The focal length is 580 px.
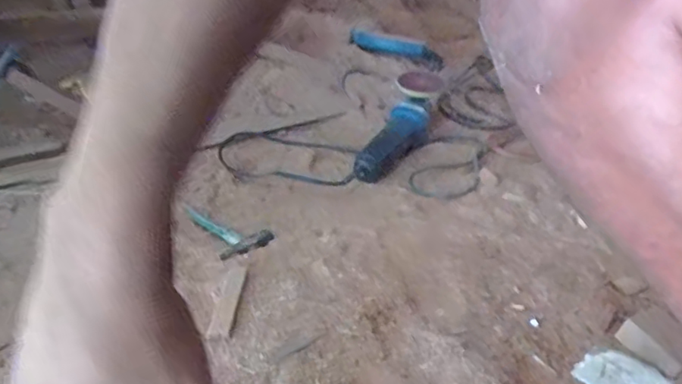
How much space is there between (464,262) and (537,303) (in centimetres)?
10.5

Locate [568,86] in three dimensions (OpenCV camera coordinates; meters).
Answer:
(0.111, -0.052, 0.283)

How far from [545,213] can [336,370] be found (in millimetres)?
450

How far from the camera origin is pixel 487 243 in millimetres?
821

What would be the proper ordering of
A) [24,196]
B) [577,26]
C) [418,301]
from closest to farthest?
[577,26]
[418,301]
[24,196]

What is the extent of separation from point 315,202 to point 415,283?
22.6cm

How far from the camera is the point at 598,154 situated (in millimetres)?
311

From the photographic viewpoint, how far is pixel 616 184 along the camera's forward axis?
32.1 centimetres

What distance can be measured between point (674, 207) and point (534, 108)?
0.095 m

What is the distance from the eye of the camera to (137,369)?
0.226 metres

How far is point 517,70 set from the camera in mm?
293

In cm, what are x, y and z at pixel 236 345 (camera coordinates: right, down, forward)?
(-11.4, 16.7, 63.3)

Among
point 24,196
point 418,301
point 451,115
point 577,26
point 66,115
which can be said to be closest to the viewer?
point 577,26

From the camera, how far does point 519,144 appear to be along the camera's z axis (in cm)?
110.3

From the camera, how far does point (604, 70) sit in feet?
0.895

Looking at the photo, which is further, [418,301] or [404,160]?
[404,160]

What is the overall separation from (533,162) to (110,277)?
3.069 ft

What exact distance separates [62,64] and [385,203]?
69.4 cm

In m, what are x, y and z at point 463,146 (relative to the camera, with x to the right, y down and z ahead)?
(0.230, -0.086, 1.093)

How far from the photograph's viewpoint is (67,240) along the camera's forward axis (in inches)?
8.83

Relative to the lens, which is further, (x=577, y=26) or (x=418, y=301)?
(x=418, y=301)

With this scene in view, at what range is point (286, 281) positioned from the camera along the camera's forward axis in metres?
0.731

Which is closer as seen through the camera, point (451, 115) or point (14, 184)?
point (14, 184)
